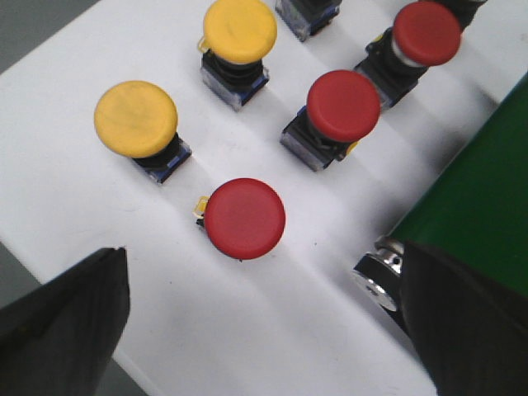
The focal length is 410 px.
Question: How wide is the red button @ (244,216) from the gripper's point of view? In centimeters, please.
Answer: roughly 3.8 centimeters

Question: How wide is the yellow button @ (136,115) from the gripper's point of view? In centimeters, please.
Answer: roughly 3.8 centimeters

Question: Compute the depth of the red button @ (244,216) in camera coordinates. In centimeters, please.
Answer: roughly 19.0 centimeters

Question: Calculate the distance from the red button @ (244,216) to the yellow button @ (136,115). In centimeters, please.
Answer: roughly 7.0 centimeters

